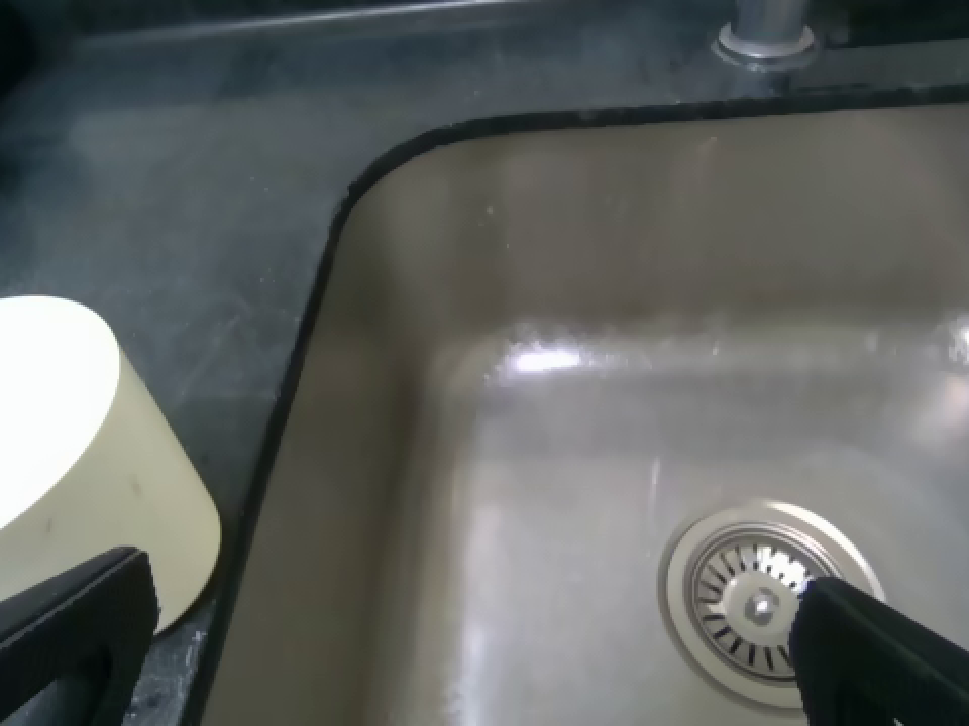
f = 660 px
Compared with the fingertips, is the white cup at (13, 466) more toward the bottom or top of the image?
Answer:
top
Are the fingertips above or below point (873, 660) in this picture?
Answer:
above
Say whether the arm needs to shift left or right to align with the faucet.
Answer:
right
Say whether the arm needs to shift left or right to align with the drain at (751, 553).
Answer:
right
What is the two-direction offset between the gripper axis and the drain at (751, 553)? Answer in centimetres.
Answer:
right by 15.9 cm and down by 20.4 cm
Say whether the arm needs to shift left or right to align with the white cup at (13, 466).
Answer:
left
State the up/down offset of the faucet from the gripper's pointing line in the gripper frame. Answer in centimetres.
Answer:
up by 6.3 cm
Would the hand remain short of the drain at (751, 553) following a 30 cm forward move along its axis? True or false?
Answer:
false
